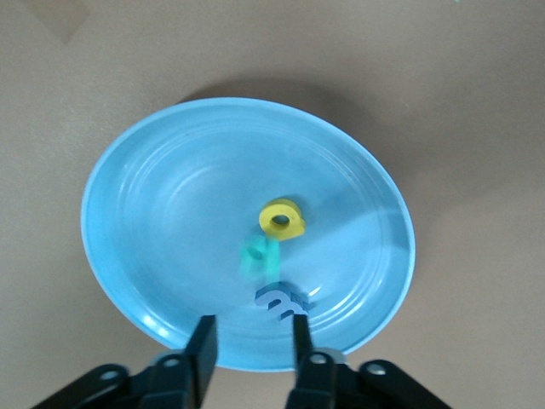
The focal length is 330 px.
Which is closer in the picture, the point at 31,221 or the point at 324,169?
the point at 324,169

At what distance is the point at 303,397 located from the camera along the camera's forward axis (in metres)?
0.089

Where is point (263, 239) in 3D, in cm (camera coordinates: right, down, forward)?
(-0.7, 2.0, 20.9)

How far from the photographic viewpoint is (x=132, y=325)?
0.271m

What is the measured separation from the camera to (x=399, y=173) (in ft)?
0.610

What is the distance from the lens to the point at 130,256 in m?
0.215

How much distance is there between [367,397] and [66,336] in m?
0.283

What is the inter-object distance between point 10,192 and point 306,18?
0.703ft

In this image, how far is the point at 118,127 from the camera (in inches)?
7.37

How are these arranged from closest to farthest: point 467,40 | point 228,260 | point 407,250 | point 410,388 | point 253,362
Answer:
1. point 410,388
2. point 467,40
3. point 407,250
4. point 228,260
5. point 253,362

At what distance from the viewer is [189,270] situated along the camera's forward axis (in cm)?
22.7

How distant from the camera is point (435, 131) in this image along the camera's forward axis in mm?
173

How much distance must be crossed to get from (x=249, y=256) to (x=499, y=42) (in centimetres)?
17.5

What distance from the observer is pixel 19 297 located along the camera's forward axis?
0.266m

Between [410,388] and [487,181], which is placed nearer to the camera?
[410,388]

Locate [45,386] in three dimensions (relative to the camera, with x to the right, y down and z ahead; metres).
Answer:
(-0.229, 0.178, 0.326)

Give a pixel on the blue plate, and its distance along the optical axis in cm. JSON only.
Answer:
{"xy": [161, 222], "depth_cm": 20.9}

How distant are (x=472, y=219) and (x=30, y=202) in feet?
0.928
